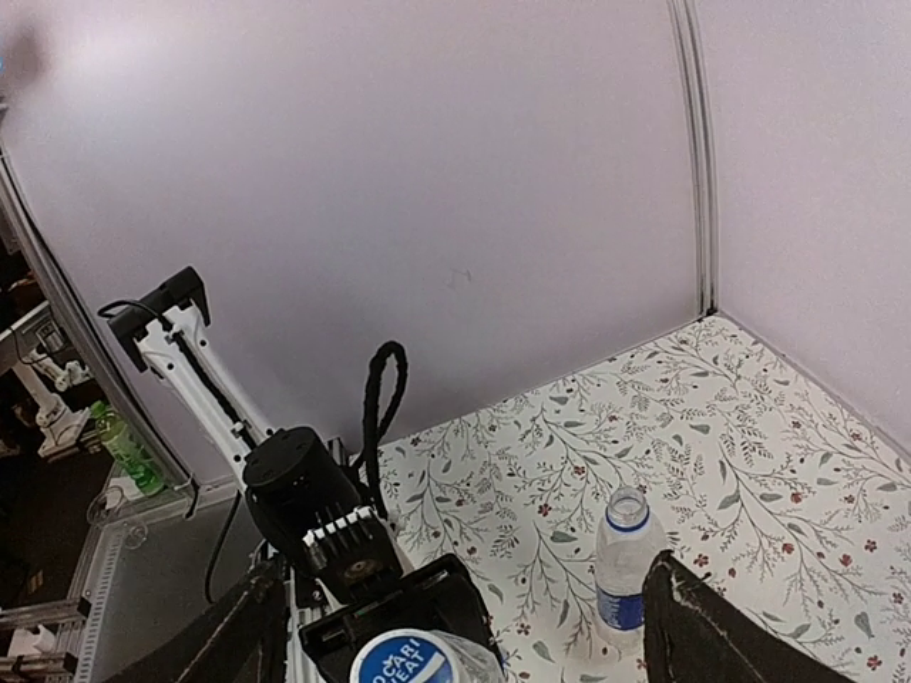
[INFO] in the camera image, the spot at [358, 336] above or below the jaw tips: above
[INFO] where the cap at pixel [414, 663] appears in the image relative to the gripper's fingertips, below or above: below
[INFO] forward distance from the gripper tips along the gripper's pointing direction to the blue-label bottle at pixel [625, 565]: 0.148 meters
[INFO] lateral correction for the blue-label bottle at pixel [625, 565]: right
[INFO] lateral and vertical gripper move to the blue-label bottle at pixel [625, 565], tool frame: right 0.121 meters, down 0.194 meters
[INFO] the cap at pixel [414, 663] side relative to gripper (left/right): left
